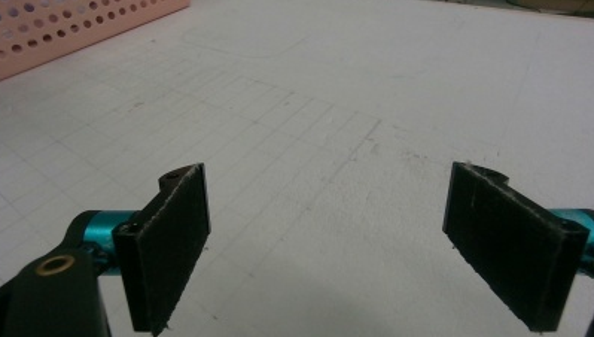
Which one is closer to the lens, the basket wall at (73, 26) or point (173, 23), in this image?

the basket wall at (73, 26)

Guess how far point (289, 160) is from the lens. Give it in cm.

20.8 centimetres

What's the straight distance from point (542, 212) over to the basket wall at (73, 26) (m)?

0.446 metres

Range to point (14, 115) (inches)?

10.7 inches

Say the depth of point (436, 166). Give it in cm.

19.5 centimetres

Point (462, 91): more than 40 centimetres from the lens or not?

no

